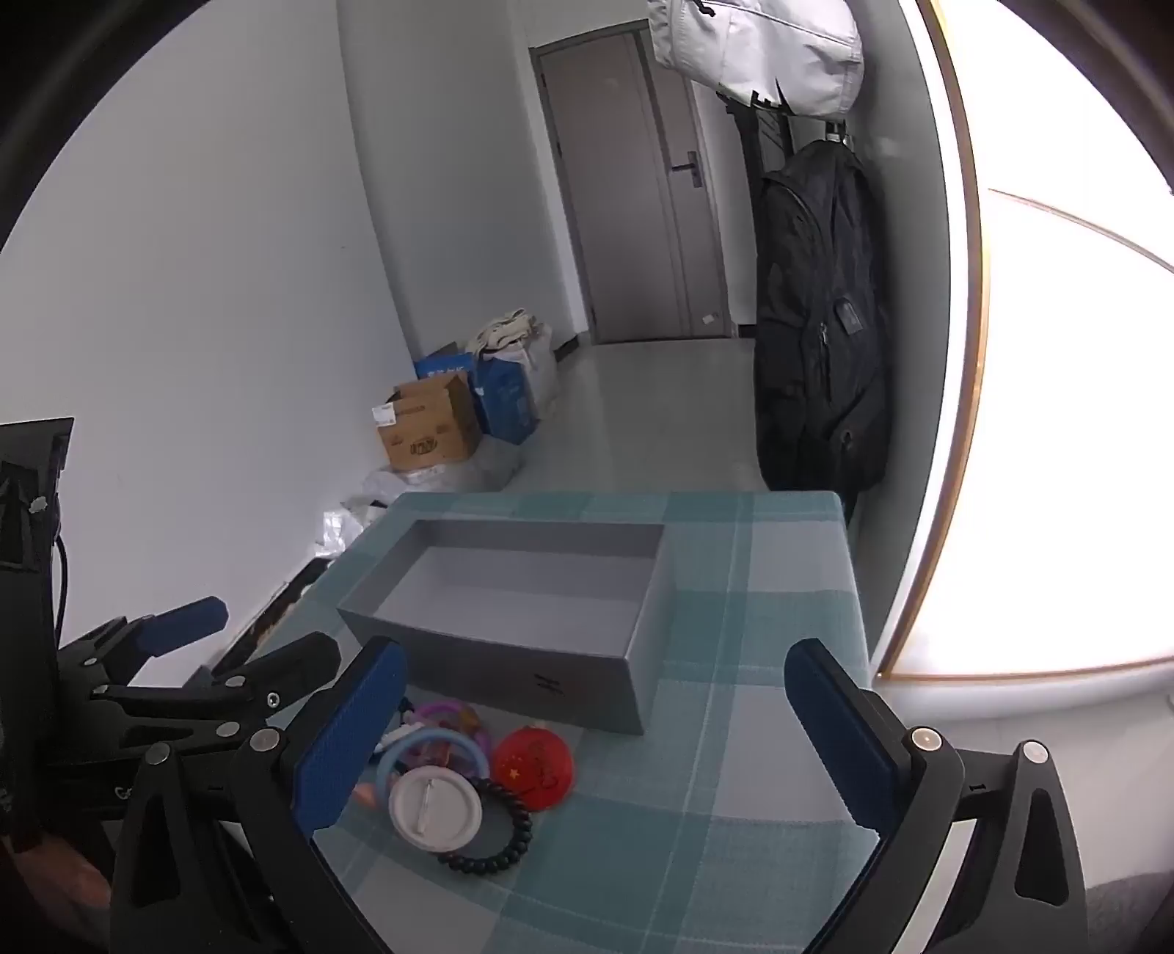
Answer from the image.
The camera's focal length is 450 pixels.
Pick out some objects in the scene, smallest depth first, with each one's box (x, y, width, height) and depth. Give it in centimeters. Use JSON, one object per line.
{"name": "white round lid", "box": [388, 765, 95, 88], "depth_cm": 16.0}
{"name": "black beaded bracelet", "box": [437, 778, 95, 97], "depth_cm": 16.9}
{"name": "light blue ring", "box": [375, 727, 115, 80], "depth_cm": 17.5}
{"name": "red round object", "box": [492, 727, 83, 85], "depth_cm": 19.0}
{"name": "purple ring", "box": [415, 701, 77, 56], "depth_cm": 21.1}
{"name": "gray open box", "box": [339, 520, 333, 214], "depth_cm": 28.4}
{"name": "black backpack", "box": [754, 140, 137, 371], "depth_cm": 42.0}
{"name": "brown cardboard box", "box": [373, 372, 108, 100], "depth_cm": 119.5}
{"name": "white bag", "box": [362, 435, 160, 71], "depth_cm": 128.6}
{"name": "blue box", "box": [415, 352, 121, 93], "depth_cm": 147.1}
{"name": "white bag", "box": [492, 322, 66, 98], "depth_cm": 160.9}
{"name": "gray door", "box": [539, 30, 189, 313], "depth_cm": 204.7}

